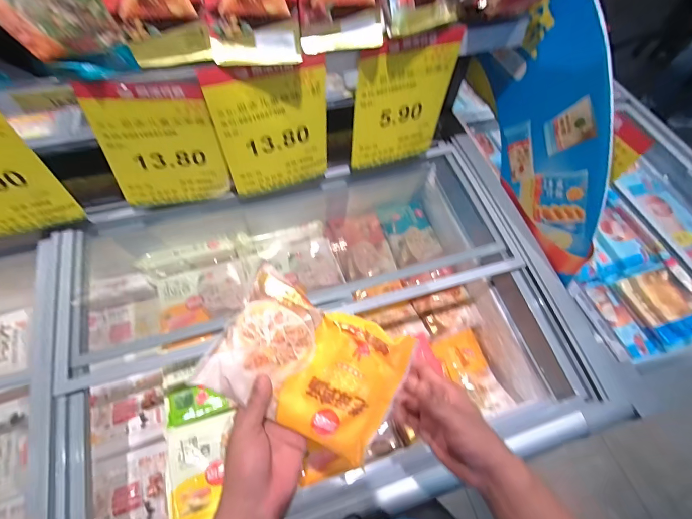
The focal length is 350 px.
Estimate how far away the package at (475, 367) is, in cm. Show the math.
Endpoints: (446, 333), (495, 414)
Physical size ≈ 24.3 cm
Size in pixels = √((495 - 446)² + (414 - 333)²) = 95 px
Distance = focal length · physical size / size in pixels = 350 · 24.3 / 95 = 89.5 cm
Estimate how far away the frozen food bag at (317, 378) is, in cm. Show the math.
Endpoints: (227, 327), (390, 410)
Physical size ≈ 21.2 cm
Size in pixels = √((390 - 227)² + (410 - 327)²) = 183 px
Distance = focal length · physical size / size in pixels = 350 · 21.2 / 183 = 40.5 cm
